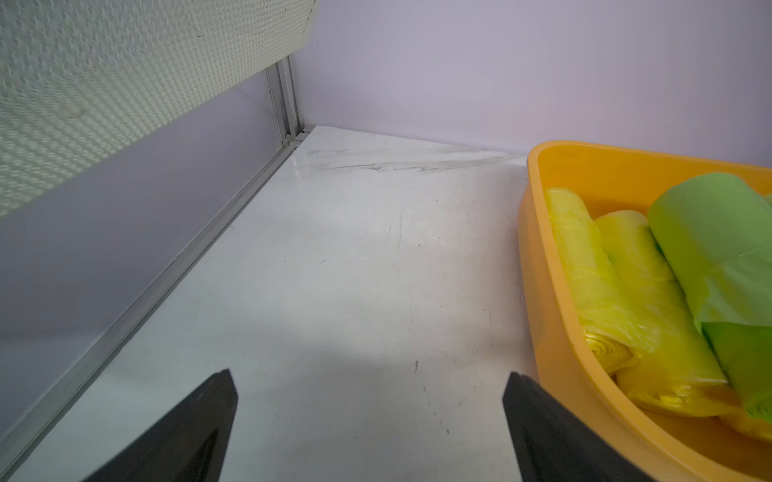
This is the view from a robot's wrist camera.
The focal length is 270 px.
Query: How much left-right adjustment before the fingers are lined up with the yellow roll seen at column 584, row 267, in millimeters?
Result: Right 131 mm
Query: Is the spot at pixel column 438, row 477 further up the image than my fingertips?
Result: No
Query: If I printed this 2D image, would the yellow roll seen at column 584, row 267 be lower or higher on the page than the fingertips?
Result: Higher
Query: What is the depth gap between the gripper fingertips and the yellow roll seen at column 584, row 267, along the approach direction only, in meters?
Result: Approx. 0.084 m
